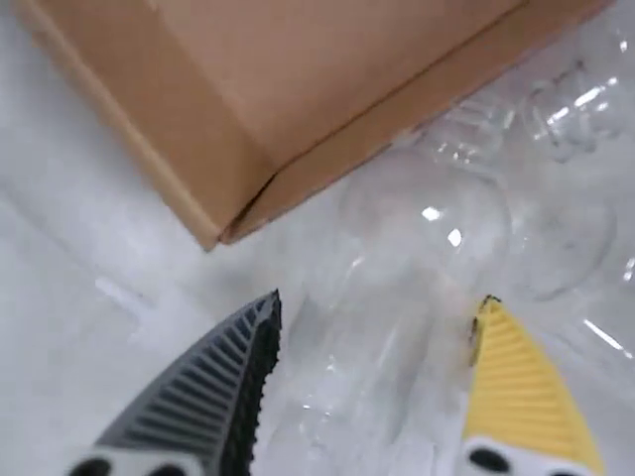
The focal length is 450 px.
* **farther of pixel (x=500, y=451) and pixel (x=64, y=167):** pixel (x=64, y=167)
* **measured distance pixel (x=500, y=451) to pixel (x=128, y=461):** 2.4 in
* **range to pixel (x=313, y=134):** 5.2 in
